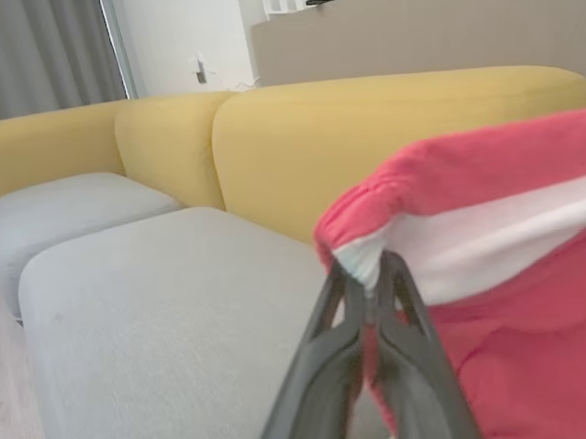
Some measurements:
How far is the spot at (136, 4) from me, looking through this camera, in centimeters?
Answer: ~264.6 centimeters.
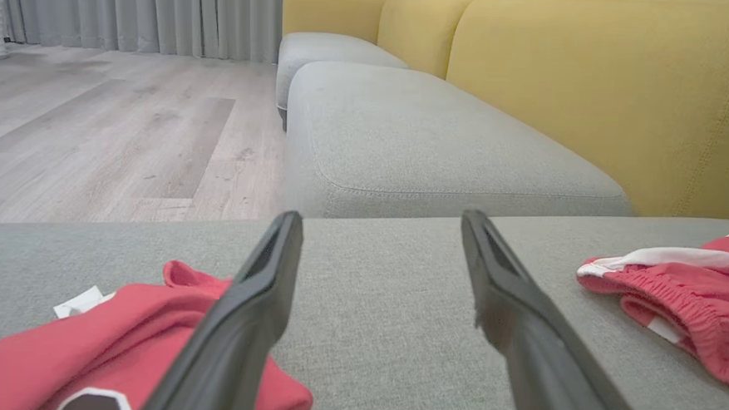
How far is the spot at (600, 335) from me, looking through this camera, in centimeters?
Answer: ~26.3 centimeters.
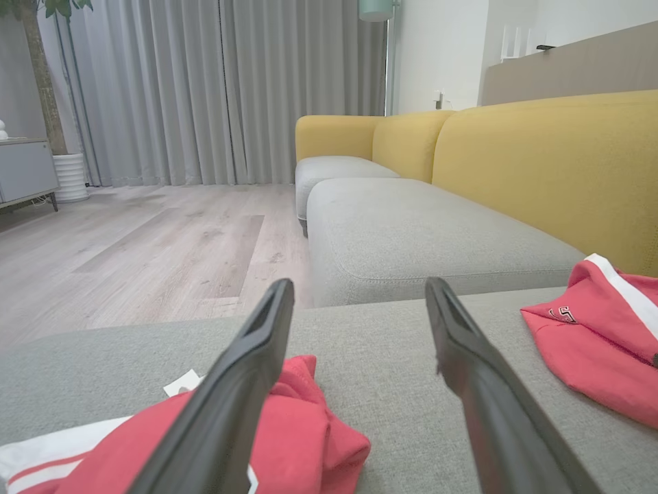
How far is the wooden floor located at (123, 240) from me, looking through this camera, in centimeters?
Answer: ~182.3 centimeters.
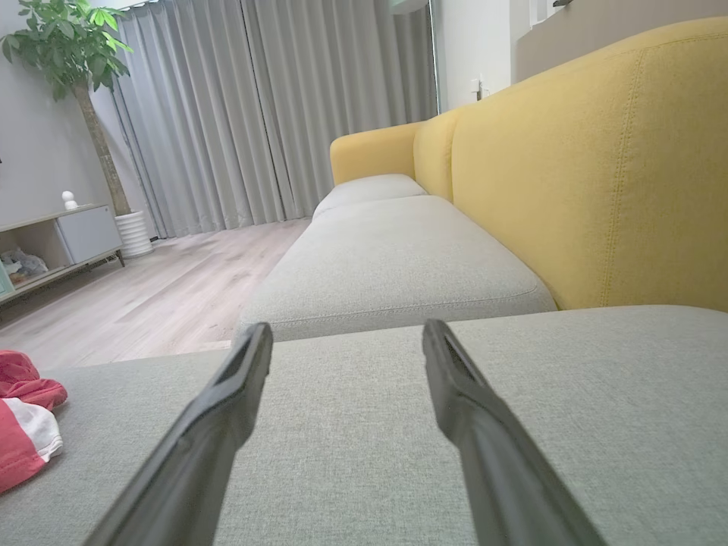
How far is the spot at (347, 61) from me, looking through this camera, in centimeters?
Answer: ~331.1 centimeters.
